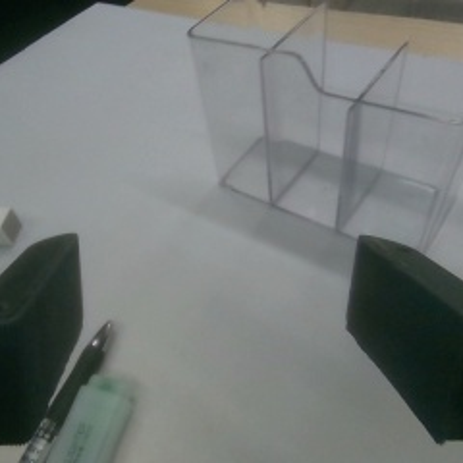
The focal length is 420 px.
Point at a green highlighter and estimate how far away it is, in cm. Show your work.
Location: (91, 433)
Edge pixels: (70, 414), (120, 436)
Apparent size = √((120 − 70)² + (436 − 414)²) = 55 px
Actual size ≈ 2.4 cm
Distance = focal length × actual size / apparent size = 420 × 2.4 / 55 = 18.3 cm
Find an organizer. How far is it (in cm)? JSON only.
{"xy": [350, 83], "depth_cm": 22.0}
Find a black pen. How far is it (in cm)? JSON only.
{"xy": [91, 359], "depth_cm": 20.6}
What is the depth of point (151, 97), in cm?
36.4
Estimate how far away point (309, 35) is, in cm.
21.7
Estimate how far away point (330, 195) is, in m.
0.21
